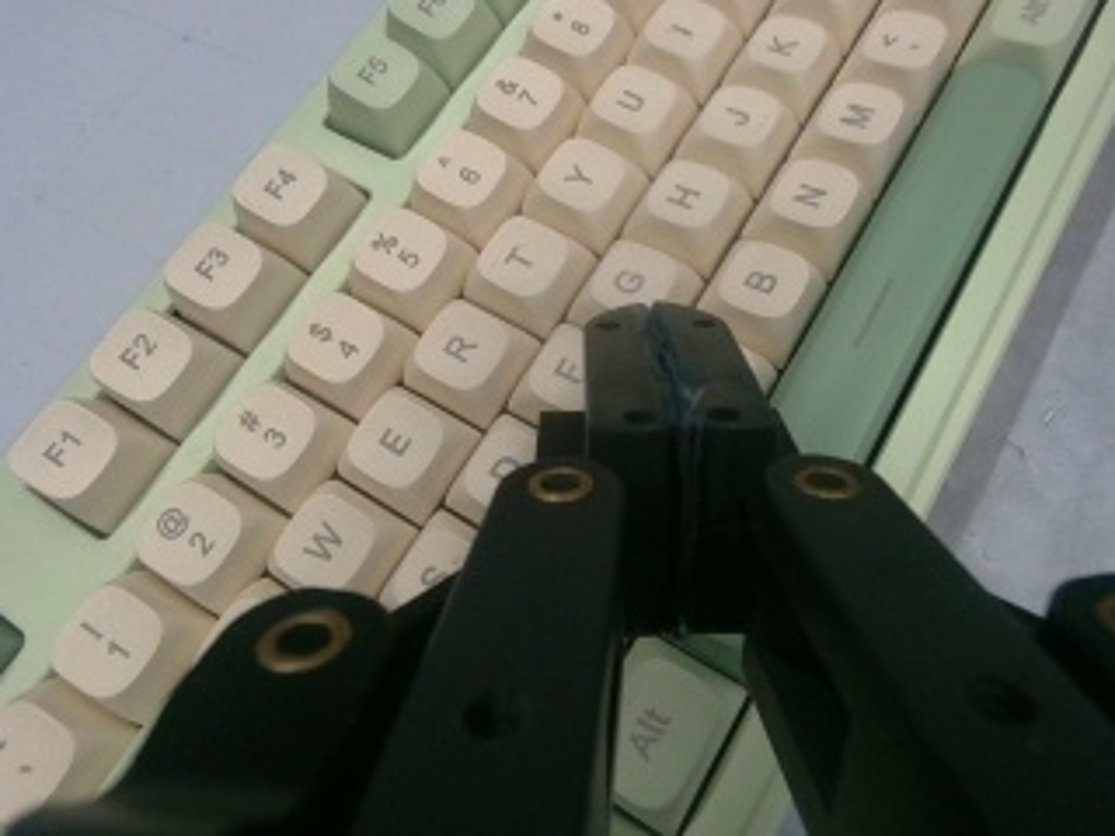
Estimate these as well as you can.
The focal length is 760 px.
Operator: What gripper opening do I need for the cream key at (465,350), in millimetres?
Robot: Somewhere near 17 millimetres.
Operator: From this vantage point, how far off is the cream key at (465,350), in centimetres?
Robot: 12 centimetres or so.
